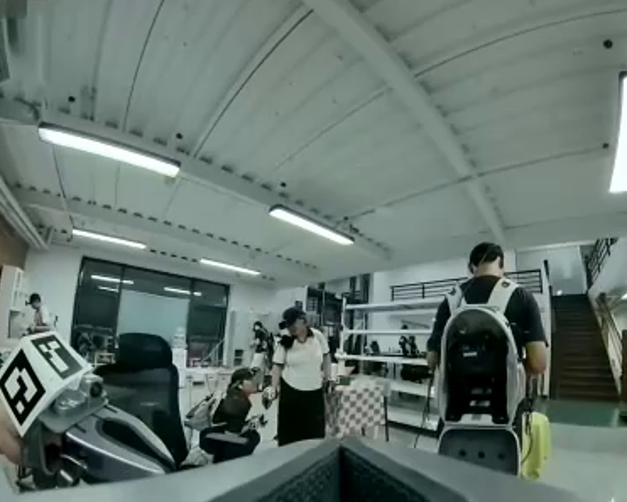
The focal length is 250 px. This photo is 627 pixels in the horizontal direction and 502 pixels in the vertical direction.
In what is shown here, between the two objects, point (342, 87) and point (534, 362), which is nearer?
point (534, 362)

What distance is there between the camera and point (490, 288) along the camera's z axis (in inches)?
36.40

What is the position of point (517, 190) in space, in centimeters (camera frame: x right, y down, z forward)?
(215.0, -76.9, 229.9)

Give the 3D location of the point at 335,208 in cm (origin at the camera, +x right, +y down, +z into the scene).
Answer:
(27.5, -54.5, 331.0)

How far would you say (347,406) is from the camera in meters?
2.063

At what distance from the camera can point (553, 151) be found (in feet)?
5.547

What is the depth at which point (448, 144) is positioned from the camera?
1.772 m

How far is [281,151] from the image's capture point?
7.896 ft

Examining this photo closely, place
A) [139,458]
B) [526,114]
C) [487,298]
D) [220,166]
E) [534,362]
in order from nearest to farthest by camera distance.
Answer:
[139,458] → [534,362] → [487,298] → [526,114] → [220,166]

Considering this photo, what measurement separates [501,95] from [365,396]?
279.9 cm

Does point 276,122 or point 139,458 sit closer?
point 139,458

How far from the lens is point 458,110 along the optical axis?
1.683m

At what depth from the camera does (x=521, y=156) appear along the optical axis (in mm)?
1883

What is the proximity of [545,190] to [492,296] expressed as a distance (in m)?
2.327

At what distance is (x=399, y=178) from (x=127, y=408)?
2.803 m

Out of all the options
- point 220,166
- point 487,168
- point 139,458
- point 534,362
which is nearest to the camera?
point 139,458

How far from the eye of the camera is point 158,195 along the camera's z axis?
3198 mm

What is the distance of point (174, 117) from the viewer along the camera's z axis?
2021 mm

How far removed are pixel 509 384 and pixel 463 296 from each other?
1.408 ft

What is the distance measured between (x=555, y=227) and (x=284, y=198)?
3494mm

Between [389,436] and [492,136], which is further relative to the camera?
[389,436]

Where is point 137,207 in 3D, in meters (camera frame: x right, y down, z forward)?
(-2.539, -0.732, 3.460)

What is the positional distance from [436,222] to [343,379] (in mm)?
2397
